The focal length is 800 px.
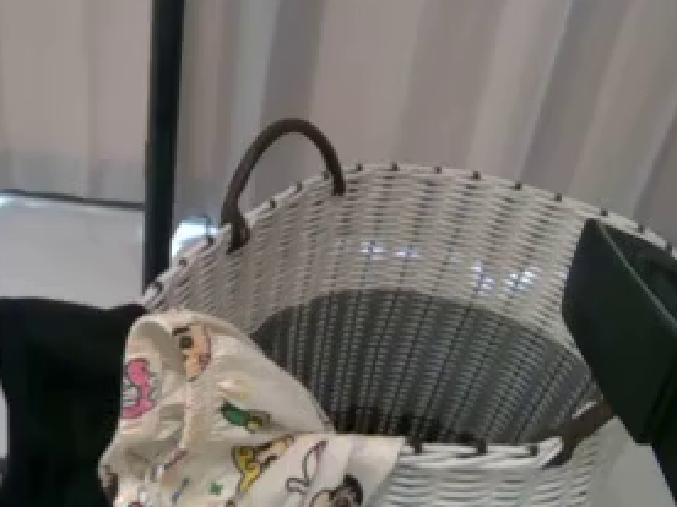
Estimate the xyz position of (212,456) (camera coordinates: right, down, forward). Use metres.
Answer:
(-0.069, 0.111, 0.424)

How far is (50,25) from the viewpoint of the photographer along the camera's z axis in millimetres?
1325

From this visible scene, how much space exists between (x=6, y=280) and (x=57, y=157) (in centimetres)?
33.0

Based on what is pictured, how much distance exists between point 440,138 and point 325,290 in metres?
0.708

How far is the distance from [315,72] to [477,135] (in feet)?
0.996

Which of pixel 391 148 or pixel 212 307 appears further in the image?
pixel 391 148

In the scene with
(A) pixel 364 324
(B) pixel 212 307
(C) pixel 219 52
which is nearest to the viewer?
(B) pixel 212 307

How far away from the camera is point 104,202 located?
149.1 centimetres

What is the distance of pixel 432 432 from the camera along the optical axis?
0.920m

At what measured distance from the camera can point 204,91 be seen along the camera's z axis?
134.3cm

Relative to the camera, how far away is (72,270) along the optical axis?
50.92 inches

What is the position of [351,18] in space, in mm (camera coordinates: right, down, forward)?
(17, -379, 1302)

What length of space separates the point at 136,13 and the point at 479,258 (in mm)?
803

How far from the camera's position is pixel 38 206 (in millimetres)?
1429

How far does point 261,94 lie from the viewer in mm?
1318

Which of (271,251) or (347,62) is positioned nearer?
(271,251)

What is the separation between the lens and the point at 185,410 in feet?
1.321

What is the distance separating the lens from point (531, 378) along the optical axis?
85.3 cm

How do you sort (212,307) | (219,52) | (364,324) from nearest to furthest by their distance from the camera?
(212,307) < (364,324) < (219,52)

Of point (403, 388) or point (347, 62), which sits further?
point (347, 62)

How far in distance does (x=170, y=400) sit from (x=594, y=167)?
119.4 centimetres

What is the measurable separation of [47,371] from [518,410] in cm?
56.4

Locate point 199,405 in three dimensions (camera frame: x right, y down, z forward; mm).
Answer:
(-72, 79, 405)
